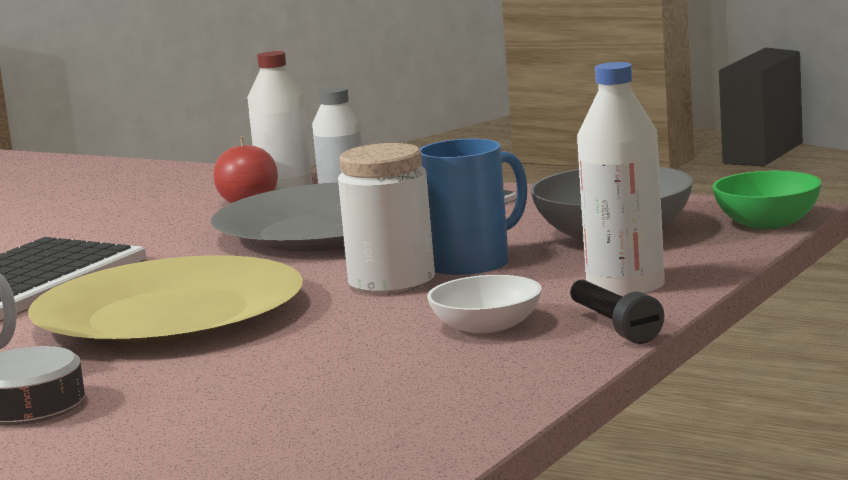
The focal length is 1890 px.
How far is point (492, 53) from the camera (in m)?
5.275
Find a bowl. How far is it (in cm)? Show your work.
Location: (485, 295)
Edge pixels: (432, 309), (538, 299)
Apparent span = √((538 − 432)² + (309 − 299)²) = 106 px
Actual span ≈ 8.4 cm
Depth = focal length × actual span ÷ apparent span = 1890 × 8.4 ÷ 106 = 149.8 cm
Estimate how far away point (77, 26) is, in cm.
445.3
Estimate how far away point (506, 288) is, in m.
1.556
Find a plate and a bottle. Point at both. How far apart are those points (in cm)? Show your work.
Plate: pixel (165, 298), depth ≈ 166.3 cm
Bottle: pixel (280, 120), depth ≈ 200.3 cm
Difference across the image ≈ 19.3 cm
Depth difference = 200.3 − 166.3 = 34.0 cm
Total distance = √(difference across the image² + depth difference²) = √(19.3² + 34.0²) = 39.1 cm
